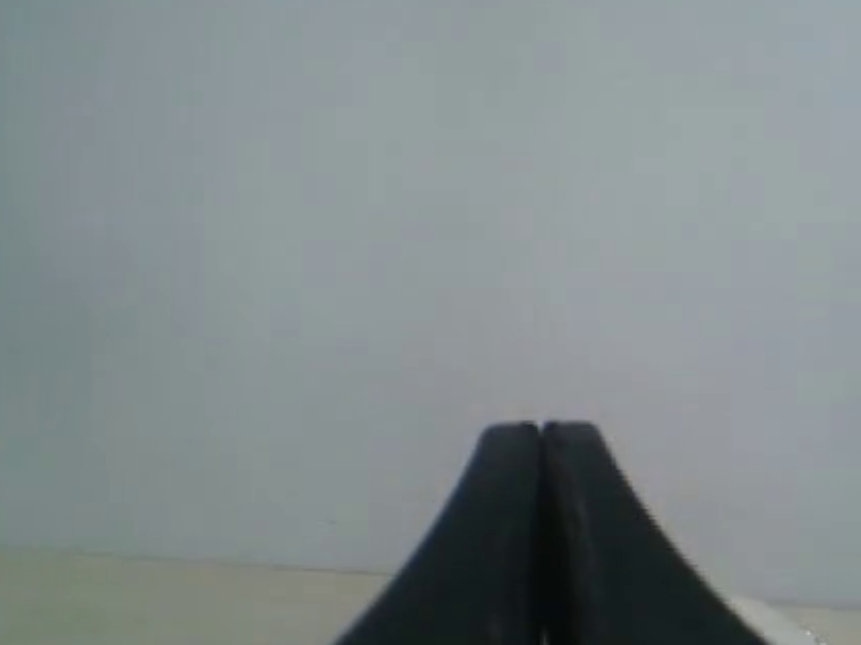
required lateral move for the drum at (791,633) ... right
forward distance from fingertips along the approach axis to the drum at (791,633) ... 27.2 centimeters
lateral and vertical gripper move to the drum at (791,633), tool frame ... 11.8 centimeters right; 26.7 centimeters down
